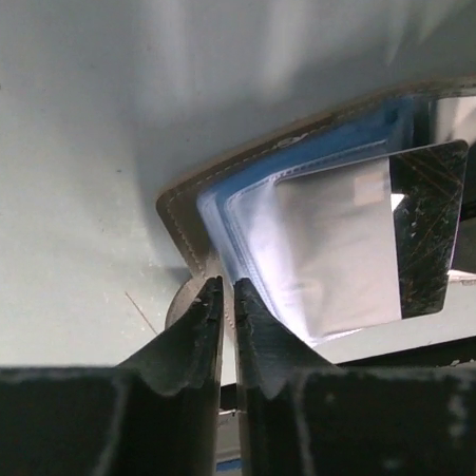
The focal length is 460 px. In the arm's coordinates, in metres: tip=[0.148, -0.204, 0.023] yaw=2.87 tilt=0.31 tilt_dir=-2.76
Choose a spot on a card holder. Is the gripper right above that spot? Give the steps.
Card holder: at (174, 215)
Going straight down, the gripper lands at: (218, 263)
Offset right in the picture ~ -0.013 m
Offset up in the picture ~ 0.021 m
Picture right, in the arm's axes = (cos(yaw), sin(yaw)) = (cos(2.87), sin(2.87)) = (-0.963, 0.268)
Picture up, in the arm's axes = (-sin(yaw), cos(yaw)) = (-0.268, -0.963)
Move = offset right * picture right + offset up * picture up = -0.013 * (-0.963, 0.268) + 0.021 * (-0.268, -0.963) = (0.007, -0.024) m
Goal = tip + move = (0.148, -0.204) + (0.007, -0.024) = (0.155, -0.228) m
Distance to move = sqrt(0.007**2 + (-0.024)**2) = 0.025 m
Lined up (within 0.02 m)? 0.025 >= 0.02, so no
